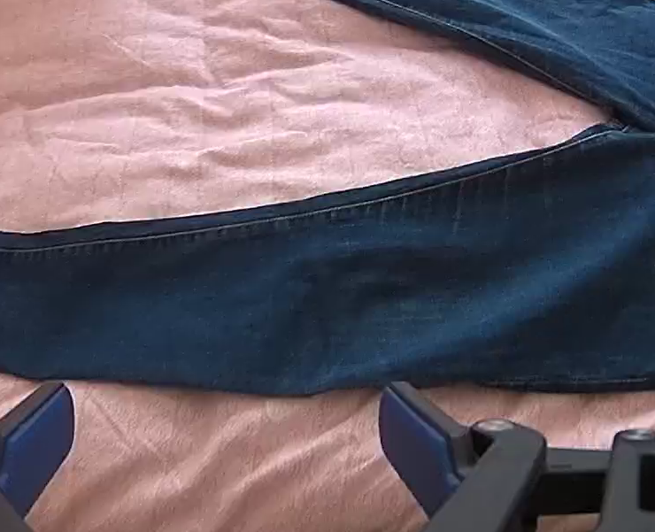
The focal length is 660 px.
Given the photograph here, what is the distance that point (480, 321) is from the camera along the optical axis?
1.658 ft

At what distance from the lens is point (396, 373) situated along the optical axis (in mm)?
490

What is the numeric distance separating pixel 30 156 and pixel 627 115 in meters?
0.606

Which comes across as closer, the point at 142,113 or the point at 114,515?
the point at 114,515

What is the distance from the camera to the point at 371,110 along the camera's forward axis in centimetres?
63.3

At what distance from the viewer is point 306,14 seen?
71.4cm

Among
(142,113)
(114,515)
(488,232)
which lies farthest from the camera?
(142,113)

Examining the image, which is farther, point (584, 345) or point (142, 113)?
point (142, 113)

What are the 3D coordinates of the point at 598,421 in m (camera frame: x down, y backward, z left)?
(0.117, -0.472, -0.209)

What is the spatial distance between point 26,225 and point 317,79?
12.64 inches

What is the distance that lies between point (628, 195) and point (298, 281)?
302 mm

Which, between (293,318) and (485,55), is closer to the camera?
(293,318)

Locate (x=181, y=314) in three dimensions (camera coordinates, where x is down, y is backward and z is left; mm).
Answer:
(39, -526, 116)

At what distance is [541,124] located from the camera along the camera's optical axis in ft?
2.002

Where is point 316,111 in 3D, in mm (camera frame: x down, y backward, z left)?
(-149, -639, 9)

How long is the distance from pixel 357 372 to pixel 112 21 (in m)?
0.517

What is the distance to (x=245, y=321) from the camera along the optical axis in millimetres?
520

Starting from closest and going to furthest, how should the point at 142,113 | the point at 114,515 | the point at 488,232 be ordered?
the point at 114,515 < the point at 488,232 < the point at 142,113

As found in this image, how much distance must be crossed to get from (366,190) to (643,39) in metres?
0.391

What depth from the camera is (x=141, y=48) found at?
27.87 inches

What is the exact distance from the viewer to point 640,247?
20.66 inches

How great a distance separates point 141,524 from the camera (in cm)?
46.2

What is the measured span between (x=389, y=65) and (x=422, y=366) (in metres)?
0.329
